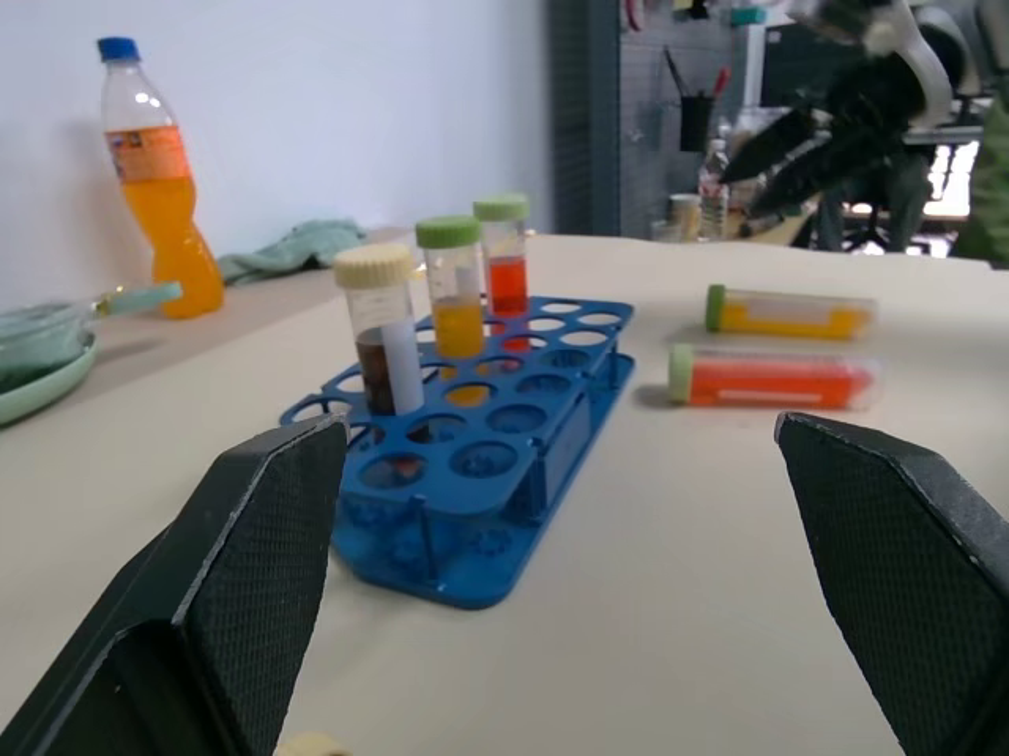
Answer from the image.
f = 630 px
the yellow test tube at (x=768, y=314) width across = 3cm
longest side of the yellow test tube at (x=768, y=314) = 12cm
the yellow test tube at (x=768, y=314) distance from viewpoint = 46cm
